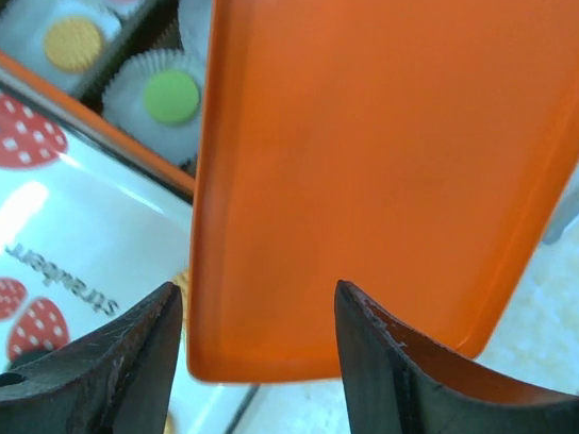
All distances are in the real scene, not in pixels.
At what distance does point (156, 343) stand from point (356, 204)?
0.145 meters

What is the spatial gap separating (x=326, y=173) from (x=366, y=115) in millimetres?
33

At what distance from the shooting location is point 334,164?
222 millimetres

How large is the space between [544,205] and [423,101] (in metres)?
0.098

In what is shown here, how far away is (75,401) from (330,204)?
176 millimetres

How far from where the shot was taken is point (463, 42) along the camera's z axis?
0.219 m

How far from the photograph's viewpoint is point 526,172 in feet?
0.837

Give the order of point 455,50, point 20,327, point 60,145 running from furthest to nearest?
point 60,145
point 20,327
point 455,50

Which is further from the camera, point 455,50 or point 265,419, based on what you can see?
point 265,419

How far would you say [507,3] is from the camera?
0.217m

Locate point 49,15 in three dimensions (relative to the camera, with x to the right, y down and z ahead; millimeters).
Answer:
(-202, -169, 379)

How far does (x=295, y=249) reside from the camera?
23.4cm

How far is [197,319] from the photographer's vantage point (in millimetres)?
238

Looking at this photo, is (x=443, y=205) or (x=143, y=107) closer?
(x=443, y=205)

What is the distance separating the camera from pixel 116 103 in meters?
0.360

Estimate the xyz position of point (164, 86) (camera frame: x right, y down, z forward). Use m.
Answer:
(-0.101, -0.105, 0.369)

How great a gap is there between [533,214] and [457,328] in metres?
0.079

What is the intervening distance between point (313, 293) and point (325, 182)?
63mm

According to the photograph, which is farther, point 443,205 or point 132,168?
point 132,168

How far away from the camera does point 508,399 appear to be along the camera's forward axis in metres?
0.063

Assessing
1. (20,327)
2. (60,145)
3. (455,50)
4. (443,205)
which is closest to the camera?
(455,50)

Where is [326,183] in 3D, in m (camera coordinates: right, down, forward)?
(0.017, -0.016, 0.224)

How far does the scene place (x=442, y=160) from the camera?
24.1 cm
